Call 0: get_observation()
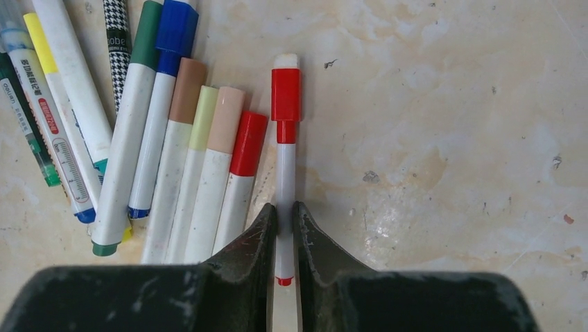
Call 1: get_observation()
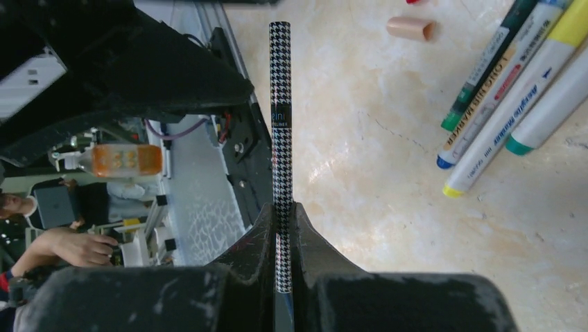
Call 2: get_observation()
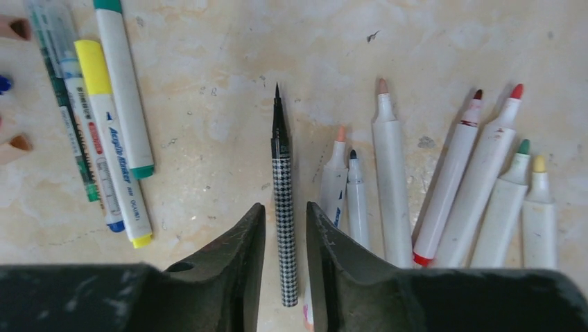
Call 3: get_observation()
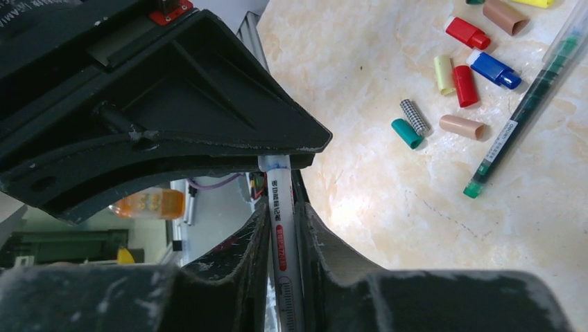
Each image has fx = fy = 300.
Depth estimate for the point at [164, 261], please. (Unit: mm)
825
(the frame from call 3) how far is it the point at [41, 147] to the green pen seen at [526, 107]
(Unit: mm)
253
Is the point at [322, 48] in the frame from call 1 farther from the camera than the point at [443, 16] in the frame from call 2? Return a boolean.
true
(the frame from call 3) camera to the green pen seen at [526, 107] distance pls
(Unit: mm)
191
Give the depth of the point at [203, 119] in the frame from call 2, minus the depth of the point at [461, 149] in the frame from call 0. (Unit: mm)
27
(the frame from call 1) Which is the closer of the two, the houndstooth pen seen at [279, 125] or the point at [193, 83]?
houndstooth pen seen at [279, 125]
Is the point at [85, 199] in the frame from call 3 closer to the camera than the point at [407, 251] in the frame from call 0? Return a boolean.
true
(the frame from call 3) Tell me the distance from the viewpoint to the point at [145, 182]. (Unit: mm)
140
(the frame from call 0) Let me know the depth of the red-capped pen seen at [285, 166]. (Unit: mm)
141
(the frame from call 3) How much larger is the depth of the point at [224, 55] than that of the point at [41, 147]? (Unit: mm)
44
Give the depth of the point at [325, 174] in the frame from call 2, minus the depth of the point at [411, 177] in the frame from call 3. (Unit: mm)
-110
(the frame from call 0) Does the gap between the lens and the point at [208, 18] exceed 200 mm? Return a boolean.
false
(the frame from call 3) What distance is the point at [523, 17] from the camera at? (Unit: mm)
199
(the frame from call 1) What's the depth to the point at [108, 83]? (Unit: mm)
147
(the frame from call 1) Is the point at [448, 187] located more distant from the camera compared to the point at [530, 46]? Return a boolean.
true
